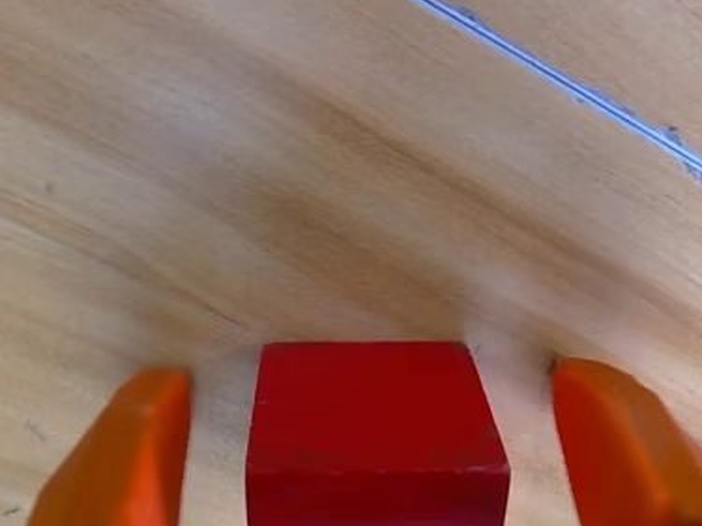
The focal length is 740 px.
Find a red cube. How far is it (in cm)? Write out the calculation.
Pixel: (377, 465)
Edges: (248, 464), (506, 464)
Span in the image = 506 − 248 = 258 px
Actual span ≈ 3.8 cm
Depth = focal length × actual span ÷ span in the image = 740 × 3.8 ÷ 258 = 10.9 cm
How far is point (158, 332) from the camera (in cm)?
14.3
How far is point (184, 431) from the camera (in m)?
0.14
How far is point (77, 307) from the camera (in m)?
0.14
